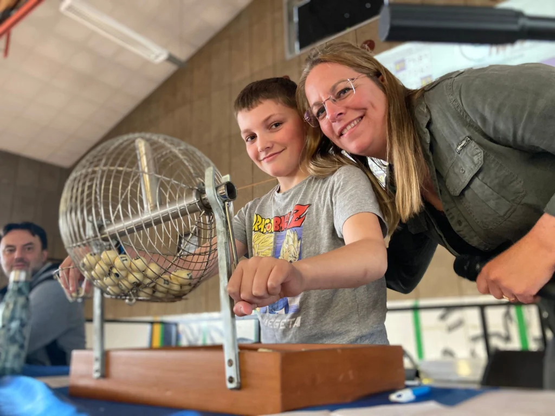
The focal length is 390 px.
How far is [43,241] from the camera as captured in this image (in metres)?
1.09

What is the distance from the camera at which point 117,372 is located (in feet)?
1.72

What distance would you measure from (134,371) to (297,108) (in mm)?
460

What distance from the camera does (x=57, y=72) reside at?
48.8 inches

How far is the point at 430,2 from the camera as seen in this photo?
0.22 meters

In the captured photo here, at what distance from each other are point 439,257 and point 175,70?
0.70 meters

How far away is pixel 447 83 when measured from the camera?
0.60 meters

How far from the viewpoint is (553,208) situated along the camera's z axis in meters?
0.49

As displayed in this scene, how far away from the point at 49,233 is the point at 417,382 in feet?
3.32

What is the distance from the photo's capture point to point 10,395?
589 mm

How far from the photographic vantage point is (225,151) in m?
0.72

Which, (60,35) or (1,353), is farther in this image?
(60,35)

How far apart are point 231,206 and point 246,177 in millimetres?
126

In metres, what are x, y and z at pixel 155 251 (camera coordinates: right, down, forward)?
(-0.17, 0.06, 0.57)

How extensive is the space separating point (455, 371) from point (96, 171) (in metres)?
0.64

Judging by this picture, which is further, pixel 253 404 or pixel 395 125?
pixel 395 125

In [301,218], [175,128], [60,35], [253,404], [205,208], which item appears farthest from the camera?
[60,35]

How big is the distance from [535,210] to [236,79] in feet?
1.77

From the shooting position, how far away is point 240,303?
391 millimetres

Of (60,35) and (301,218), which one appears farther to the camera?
(60,35)

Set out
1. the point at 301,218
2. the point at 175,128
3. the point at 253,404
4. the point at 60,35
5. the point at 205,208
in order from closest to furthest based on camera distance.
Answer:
the point at 253,404
the point at 205,208
the point at 301,218
the point at 175,128
the point at 60,35

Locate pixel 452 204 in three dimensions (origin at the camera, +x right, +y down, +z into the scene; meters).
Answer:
(0.27, -0.01, 0.62)

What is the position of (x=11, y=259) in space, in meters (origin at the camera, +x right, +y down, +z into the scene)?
(-0.75, 0.14, 1.12)
